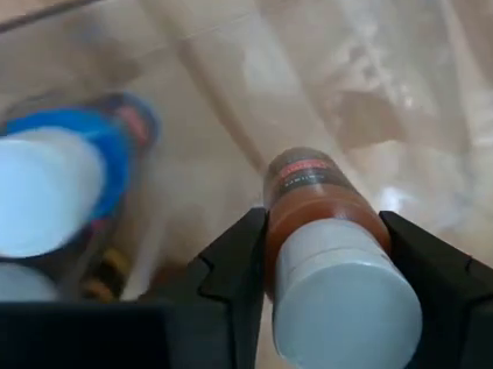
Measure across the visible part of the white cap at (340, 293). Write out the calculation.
True size ~ 2.4 cm
Endpoints: (276, 293), (414, 293)
Apparent size = 414 - 276 = 138 px
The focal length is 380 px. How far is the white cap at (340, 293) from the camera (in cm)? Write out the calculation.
Distance = focal length * true size / apparent size = 380 * 2.4 / 138 = 6.6 cm
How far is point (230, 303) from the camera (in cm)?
6.1
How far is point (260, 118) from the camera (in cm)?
19.1
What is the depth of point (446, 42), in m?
0.202
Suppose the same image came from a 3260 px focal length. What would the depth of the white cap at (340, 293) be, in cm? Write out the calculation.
Distance = focal length * true size / apparent size = 3260 * 2.4 / 138 = 56.7 cm
